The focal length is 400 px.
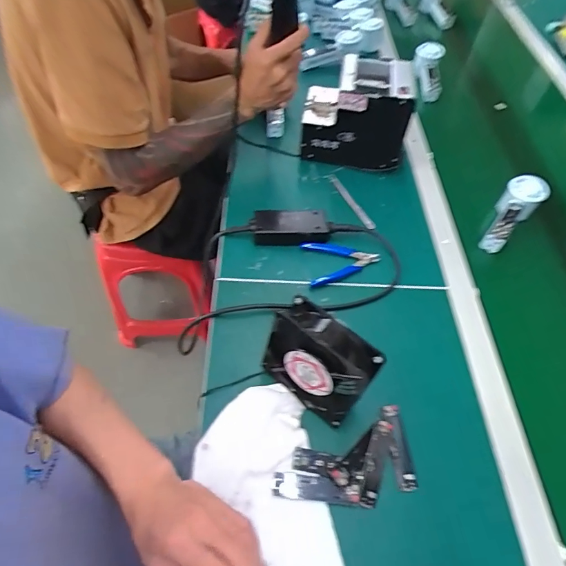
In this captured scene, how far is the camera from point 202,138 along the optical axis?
672 mm

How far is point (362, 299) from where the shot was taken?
0.582 m

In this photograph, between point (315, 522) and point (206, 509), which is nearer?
point (206, 509)

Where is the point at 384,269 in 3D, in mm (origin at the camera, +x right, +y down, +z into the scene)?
(157, -21, 616)

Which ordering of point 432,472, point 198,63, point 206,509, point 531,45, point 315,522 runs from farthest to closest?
point 531,45 → point 198,63 → point 432,472 → point 315,522 → point 206,509

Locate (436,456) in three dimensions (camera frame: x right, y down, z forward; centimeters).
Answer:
(19.4, 21.9, 50.1)

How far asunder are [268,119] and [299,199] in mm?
177

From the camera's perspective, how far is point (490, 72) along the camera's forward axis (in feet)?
4.454

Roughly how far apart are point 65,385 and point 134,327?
0.888m

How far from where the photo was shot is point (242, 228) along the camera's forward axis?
63.2 cm

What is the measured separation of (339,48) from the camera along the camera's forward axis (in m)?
0.980

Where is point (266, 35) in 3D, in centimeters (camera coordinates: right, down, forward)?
(-2.6, -38.2, 61.4)

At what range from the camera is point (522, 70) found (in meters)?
1.220

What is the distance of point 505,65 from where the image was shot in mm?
1286

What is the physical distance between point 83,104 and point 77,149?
203 millimetres

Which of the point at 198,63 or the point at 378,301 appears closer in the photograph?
the point at 378,301

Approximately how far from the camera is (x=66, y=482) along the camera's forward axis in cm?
35.8

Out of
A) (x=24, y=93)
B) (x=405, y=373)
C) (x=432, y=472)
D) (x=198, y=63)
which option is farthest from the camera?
(x=198, y=63)

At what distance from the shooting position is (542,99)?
46.77 inches

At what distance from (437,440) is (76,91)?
2.219 ft

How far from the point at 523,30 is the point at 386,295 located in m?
1.162

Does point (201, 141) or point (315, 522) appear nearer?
point (315, 522)

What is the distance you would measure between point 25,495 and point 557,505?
0.761 metres
